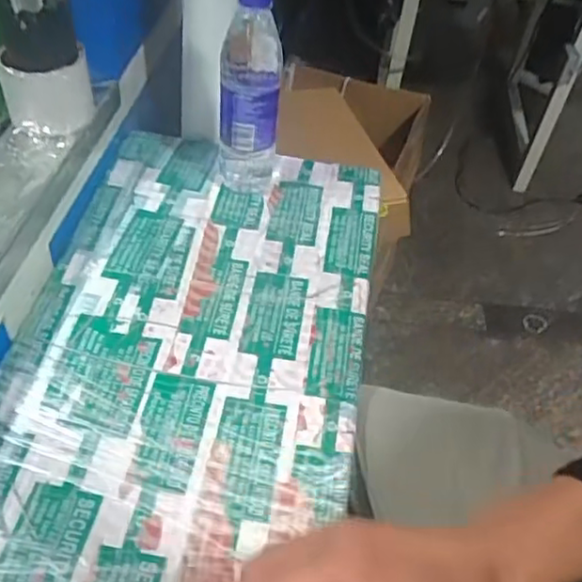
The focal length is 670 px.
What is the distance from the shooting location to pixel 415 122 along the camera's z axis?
146.4cm

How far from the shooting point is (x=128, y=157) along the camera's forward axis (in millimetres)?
812

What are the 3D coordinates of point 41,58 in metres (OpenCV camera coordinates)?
(-0.241, -0.224, 0.651)

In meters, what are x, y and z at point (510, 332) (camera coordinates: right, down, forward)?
(0.533, 0.101, 1.620)

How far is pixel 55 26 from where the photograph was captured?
0.639 metres

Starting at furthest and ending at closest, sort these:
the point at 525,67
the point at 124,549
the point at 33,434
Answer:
the point at 525,67 → the point at 33,434 → the point at 124,549

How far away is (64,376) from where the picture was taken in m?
0.581

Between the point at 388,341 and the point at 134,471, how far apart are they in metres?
1.073

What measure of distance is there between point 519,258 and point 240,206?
1.257 m

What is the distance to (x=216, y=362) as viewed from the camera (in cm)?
60.3

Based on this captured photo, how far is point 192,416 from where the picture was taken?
0.567m

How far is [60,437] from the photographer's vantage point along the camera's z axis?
0.542 metres

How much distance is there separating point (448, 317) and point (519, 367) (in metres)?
0.206

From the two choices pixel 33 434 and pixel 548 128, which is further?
pixel 548 128

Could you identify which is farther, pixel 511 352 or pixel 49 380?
pixel 511 352

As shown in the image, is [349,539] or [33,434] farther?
[33,434]

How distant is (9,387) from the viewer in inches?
22.49

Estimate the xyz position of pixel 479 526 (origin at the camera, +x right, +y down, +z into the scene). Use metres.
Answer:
(0.101, 0.127, 0.354)

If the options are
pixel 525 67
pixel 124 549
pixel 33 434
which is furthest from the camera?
pixel 525 67

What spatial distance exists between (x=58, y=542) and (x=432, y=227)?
4.887 feet

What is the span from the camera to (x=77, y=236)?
27.87 inches

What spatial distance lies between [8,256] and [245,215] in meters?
0.259

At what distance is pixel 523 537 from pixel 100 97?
0.626 m
